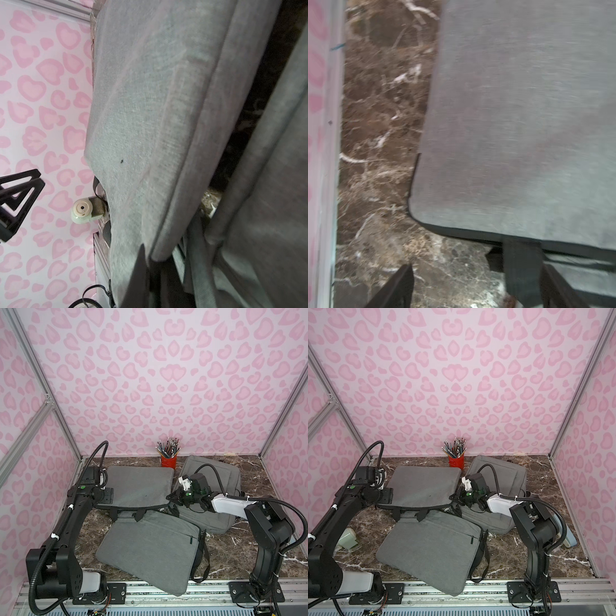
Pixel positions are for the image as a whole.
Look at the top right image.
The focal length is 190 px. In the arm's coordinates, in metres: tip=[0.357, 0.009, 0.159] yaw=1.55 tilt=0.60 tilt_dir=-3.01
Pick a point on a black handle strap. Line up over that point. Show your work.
Black handle strap: pixel (521, 275)
Where the gripper would land: (484, 239)
Gap right in the image ≈ 0.032 m
Gap up in the image ≈ -0.026 m
Image right, in the arm's axes = (cos(yaw), sin(yaw)) = (cos(1.55), sin(1.55)) = (0.021, 1.000)
Image up, in the arm's axes = (-sin(yaw), cos(yaw)) = (-1.000, 0.021)
Move = gap right * image right + gap up * image up = 0.032 * (0.021, 1.000) + (-0.026) * (-1.000, 0.021) = (0.027, 0.031) m
Target = tip + move = (0.357, 0.009) + (0.027, 0.031) = (0.384, 0.040) m
Distance to move = sqrt(0.027^2 + 0.031^2) = 0.041 m
Already lined up (within 0.02 m)? 0.041 >= 0.02, so no
